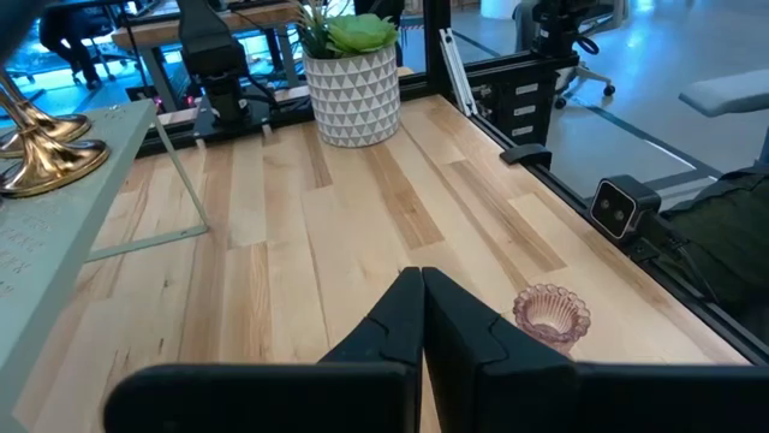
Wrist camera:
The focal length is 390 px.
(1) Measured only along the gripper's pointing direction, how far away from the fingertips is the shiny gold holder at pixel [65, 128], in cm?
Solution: About 21.9 centimetres.
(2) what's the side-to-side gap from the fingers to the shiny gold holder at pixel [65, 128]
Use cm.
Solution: Left 27.0 centimetres.
